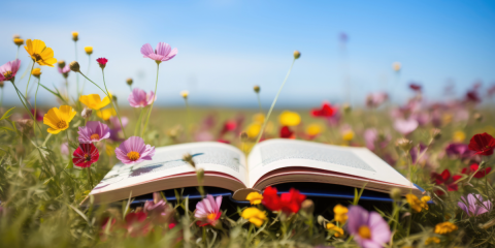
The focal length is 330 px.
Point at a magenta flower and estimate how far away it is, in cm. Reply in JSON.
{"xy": [134, 151], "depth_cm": 32.7}
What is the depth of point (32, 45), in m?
0.305
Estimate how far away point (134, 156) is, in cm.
32.3
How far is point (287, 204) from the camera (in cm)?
25.1
